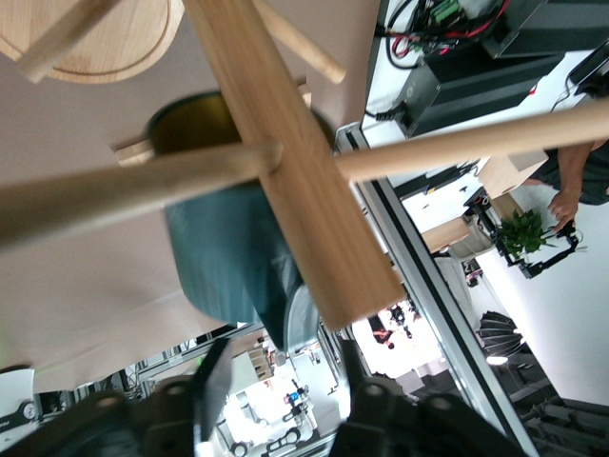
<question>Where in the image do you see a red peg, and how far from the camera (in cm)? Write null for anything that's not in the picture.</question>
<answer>null</answer>
